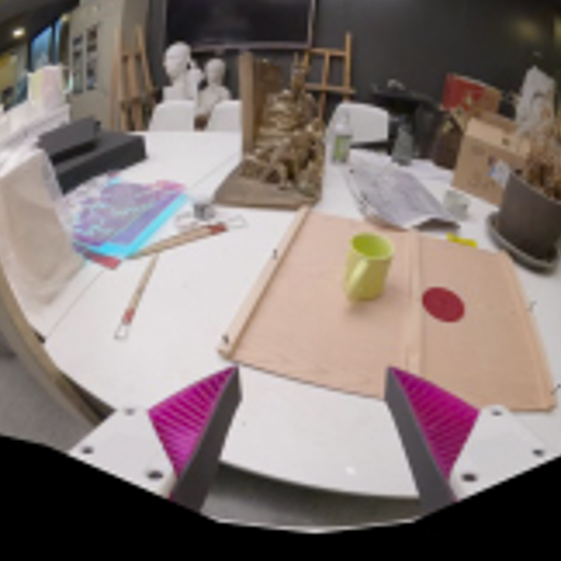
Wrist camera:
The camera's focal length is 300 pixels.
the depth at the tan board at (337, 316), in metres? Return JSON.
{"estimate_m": 0.498}
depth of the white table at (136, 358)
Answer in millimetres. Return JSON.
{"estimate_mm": 425}
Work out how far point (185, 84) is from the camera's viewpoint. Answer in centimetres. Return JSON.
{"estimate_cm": 218.7}
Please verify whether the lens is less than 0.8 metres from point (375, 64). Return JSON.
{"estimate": false}
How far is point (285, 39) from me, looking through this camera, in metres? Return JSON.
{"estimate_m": 1.920}
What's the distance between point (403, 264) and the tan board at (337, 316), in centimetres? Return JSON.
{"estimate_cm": 21.6}
